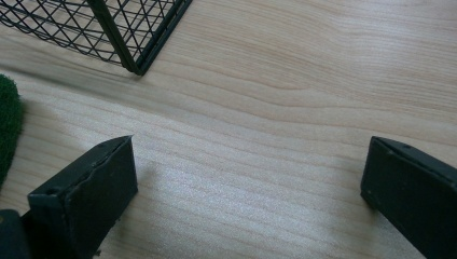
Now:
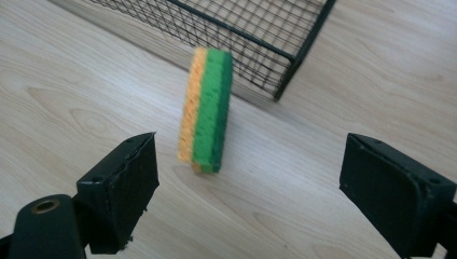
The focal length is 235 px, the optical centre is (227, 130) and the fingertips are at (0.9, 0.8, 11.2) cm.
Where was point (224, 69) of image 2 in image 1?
out of view
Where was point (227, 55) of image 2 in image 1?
out of view
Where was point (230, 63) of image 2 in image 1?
out of view
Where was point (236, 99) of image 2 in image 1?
[55, 89]
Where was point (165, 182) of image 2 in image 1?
out of view
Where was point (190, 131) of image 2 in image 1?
out of view
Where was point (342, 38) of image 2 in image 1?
out of view
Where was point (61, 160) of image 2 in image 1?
out of view
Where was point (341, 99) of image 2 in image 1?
[266, 55]
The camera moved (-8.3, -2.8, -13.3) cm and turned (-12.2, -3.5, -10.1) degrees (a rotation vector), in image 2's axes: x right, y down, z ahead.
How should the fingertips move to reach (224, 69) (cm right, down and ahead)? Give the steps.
Match in image 1: out of view, so can't triangulate
Estimated depth ≈ 14.7 cm
Right of the camera = (x - centre x) * depth / focal length = (224 - 227) * 14.7 / 235 = -0.2 cm
Down from the camera = (y - centre y) * depth / focal length = (69 - 130) * 14.7 / 235 = -3.8 cm
From the fingertips = (right, down, depth) - fingertips = (-0.2, -3.8, 14.7) - (0.9, 0.8, 11.2) = (-1.1, -4.6, 3.5) cm
Is that point where the fingertips would close? no
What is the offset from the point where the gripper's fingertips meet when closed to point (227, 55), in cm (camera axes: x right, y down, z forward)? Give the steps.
Match in image 1: out of view, so can't triangulate
Estimated depth ≈ 15.4 cm
Right of the camera = (x - centre x) * depth / focal length = (227 - 227) * 15.4 / 235 = 0.0 cm
Down from the camera = (y - centre y) * depth / focal length = (55 - 130) * 15.4 / 235 = -4.9 cm
From the fingertips = (right, down, depth) - fingertips = (0.0, -4.9, 15.4) - (0.9, 0.8, 11.2) = (-0.9, -5.7, 4.2) cm
Is that point where the fingertips would close? no
